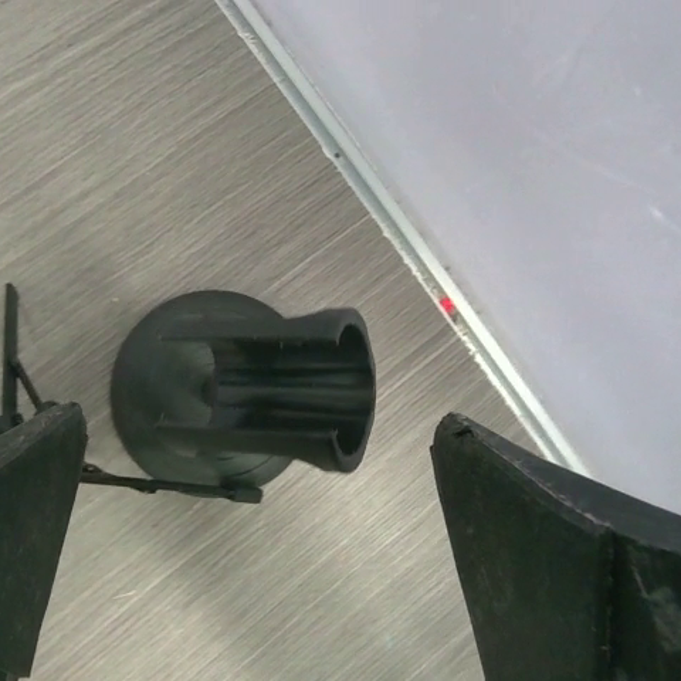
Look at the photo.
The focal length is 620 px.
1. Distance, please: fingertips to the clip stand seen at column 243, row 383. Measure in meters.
0.020 m
